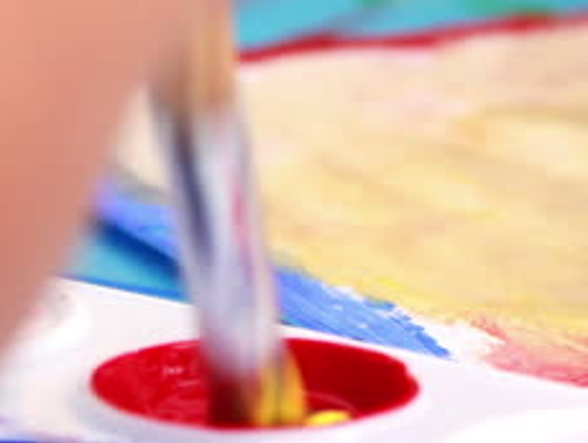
distance from camera to the red paint in palette at (190, 382) in cm? Round it. Tell me briefly. Looks like 41 centimetres.
Estimate the depth separation of the spot at pixel (520, 149) relative to the spot at pixel (538, 270). Give it in cm. Round it. Tell me briefly. 9 centimetres.
Please tell me whether the spot at pixel (394, 213) or the spot at pixel (346, 357) is farther from the camera. Answer in a sentence. I think the spot at pixel (394, 213).
depth of the paintbrush at (226, 231)
Give it in cm. Round it. Answer in a sentence. It's about 37 centimetres away.
Any idea how far the paintbrush at (226, 231) is from the spot at pixel (346, 357) in cm? Round it. Answer in a sentence. I get 5 centimetres.
Distance, the red paint in palette at (190, 382) to the spot at pixel (394, 213) in cm? Round it. Tell me briefly. Around 14 centimetres.
